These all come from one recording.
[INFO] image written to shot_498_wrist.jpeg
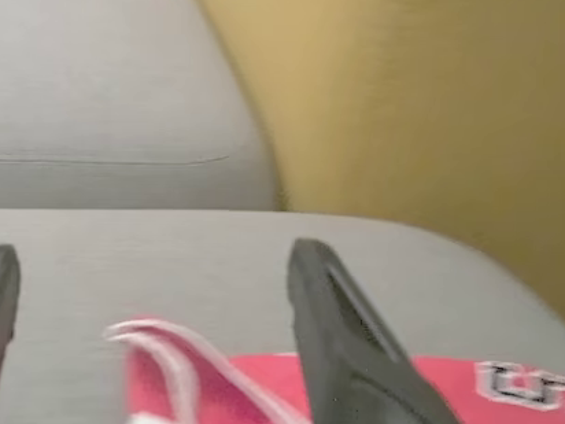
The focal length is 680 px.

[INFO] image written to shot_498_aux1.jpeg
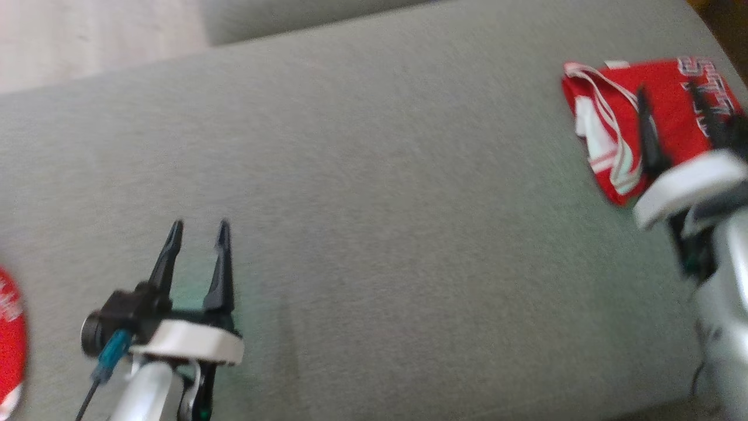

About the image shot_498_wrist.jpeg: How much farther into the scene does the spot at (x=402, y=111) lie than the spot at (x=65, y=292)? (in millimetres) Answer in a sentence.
The spot at (x=402, y=111) sits deeper in the scene than the spot at (x=65, y=292), by 203 millimetres.

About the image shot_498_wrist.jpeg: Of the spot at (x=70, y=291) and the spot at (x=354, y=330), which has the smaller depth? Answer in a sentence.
Between the spot at (x=70, y=291) and the spot at (x=354, y=330), the lens is nearest to the spot at (x=354, y=330).

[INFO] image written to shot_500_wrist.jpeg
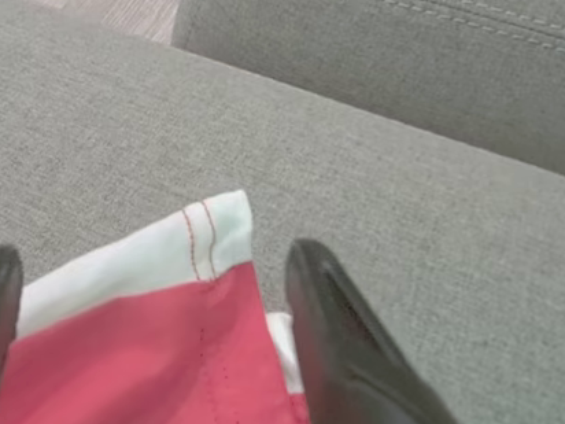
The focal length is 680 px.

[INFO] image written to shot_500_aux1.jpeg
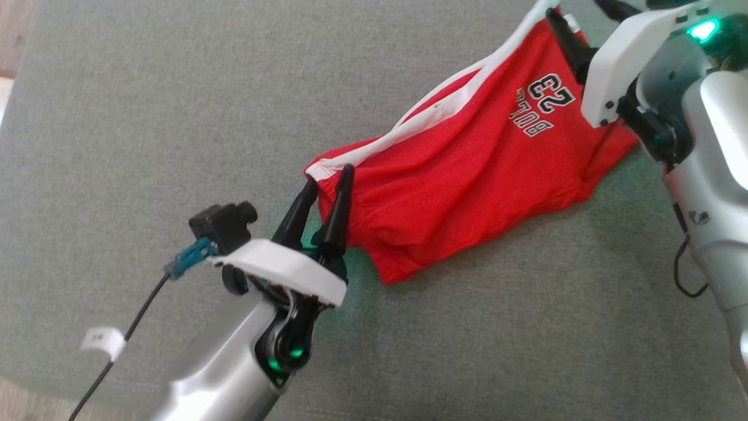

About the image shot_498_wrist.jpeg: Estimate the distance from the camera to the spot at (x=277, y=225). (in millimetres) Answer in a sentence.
Relative to the camera, the spot at (x=277, y=225) sits at a depth of 440 millimetres.

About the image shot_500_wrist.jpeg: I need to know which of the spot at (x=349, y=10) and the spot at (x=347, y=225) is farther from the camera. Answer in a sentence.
Of the spot at (x=349, y=10) and the spot at (x=347, y=225), the camera is farther from the spot at (x=349, y=10).

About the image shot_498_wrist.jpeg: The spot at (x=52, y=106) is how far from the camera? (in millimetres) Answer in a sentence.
Relative to the camera, the spot at (x=52, y=106) sits at a depth of 544 millimetres.

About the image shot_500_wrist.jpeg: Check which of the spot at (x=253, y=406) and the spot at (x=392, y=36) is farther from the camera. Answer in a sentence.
Depth comparison of the spot at (x=253, y=406) and the spot at (x=392, y=36): the farther is the spot at (x=392, y=36).

